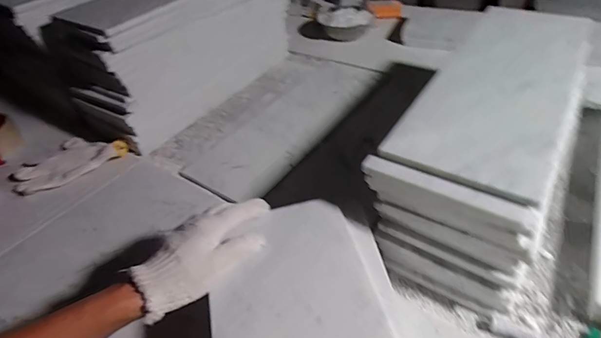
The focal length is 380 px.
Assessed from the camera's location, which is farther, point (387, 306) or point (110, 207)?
point (110, 207)

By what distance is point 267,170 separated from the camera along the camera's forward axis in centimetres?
63.1

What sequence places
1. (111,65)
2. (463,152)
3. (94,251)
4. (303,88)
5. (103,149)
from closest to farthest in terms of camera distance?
(463,152)
(94,251)
(111,65)
(103,149)
(303,88)

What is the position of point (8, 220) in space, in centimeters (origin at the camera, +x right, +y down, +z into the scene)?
(-44.8, 7.9, 58.0)

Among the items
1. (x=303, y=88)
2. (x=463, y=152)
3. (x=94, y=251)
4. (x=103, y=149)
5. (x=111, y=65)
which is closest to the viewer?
(x=463, y=152)

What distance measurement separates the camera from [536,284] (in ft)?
1.47

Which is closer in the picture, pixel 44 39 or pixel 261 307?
pixel 261 307

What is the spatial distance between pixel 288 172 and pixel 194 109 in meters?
0.30

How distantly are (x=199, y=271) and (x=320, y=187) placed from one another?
1.117 ft

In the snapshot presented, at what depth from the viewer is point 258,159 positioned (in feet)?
2.12

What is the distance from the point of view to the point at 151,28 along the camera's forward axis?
61.6cm

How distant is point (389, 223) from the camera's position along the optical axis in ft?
1.44

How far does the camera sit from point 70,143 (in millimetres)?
691

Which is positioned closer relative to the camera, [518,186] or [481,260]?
[518,186]

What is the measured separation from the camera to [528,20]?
607 mm

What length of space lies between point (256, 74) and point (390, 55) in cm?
35.1

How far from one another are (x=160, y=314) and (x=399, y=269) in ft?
0.92

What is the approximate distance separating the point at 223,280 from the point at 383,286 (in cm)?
15.5

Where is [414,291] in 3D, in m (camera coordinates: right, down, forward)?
(0.137, 0.147, 0.453)

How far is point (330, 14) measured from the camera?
3.376 ft

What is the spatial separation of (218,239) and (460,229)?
0.24 m

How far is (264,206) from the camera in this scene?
42.5 cm

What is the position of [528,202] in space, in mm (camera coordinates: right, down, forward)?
(198, 29, 328)
